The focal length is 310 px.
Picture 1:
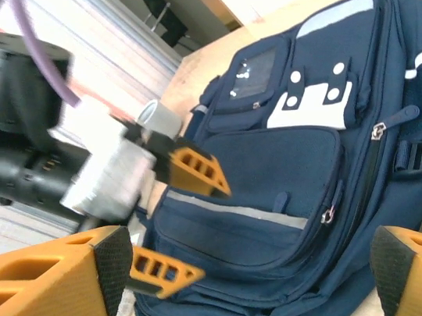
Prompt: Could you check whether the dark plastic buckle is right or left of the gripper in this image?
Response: right

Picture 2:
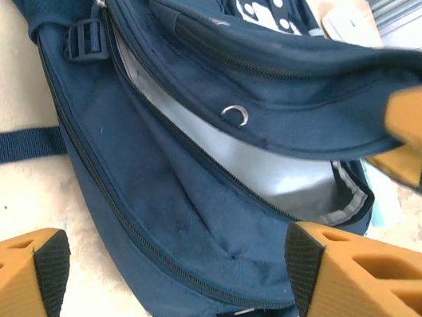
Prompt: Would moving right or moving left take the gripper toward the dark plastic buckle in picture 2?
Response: left

